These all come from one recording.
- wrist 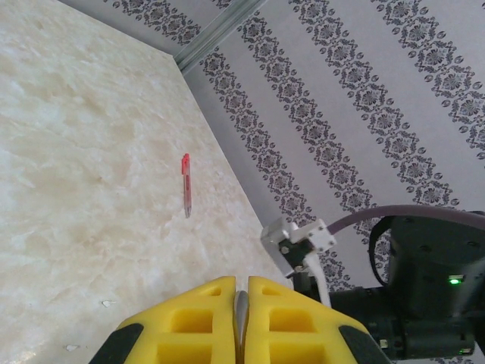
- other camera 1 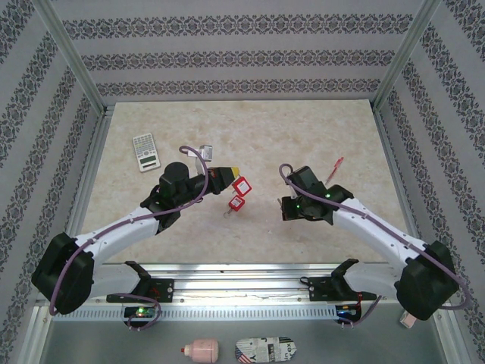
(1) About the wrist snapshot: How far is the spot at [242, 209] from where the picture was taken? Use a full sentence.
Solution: From the look of it, the spot at [242, 209] is 66.1 centimetres from the camera.
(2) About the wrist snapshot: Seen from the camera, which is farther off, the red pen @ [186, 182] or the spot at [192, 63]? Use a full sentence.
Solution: Out of the red pen @ [186, 182] and the spot at [192, 63], the one further from the camera is the spot at [192, 63].
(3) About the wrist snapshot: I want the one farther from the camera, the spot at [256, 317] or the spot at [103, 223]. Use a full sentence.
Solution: Of the spot at [256, 317] and the spot at [103, 223], the one sitting further away is the spot at [103, 223].
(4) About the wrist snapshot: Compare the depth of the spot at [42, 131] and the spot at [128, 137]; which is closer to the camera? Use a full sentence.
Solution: The spot at [42, 131] and the spot at [128, 137] differ in depth, and the closer of them is the spot at [42, 131].
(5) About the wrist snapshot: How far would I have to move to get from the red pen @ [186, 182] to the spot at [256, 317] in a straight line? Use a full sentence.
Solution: The distance from the red pen @ [186, 182] to the spot at [256, 317] is 47.7 centimetres.
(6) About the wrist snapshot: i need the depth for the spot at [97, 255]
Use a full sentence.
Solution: Relative to the camera, the spot at [97, 255] sits at a depth of 32.4 centimetres.
